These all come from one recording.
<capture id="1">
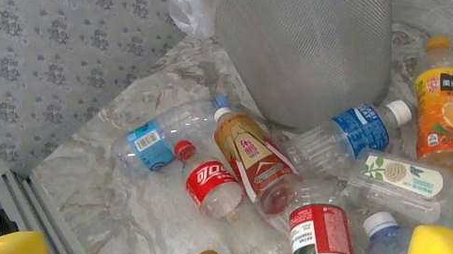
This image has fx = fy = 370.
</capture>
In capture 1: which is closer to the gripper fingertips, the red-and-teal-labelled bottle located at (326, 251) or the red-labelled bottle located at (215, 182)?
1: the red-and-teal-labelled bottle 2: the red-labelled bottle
1
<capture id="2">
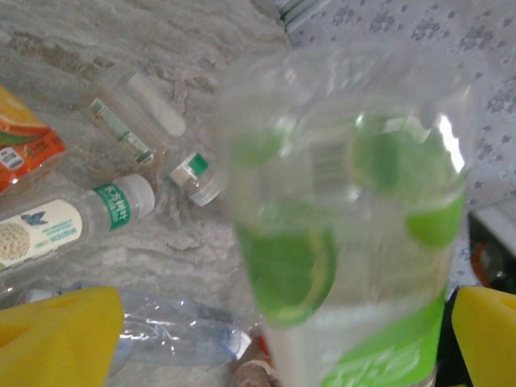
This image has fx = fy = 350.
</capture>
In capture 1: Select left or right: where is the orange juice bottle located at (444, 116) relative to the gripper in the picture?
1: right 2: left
1
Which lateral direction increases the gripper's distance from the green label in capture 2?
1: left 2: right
2
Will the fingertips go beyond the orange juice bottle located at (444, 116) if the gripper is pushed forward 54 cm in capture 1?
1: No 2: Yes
2
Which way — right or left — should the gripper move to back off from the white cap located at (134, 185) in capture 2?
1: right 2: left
1
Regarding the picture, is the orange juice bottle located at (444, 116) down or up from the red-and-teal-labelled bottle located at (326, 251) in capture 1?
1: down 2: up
2
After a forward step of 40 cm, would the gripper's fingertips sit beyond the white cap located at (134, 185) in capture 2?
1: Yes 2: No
1
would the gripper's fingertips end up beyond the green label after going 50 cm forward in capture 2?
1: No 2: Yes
2
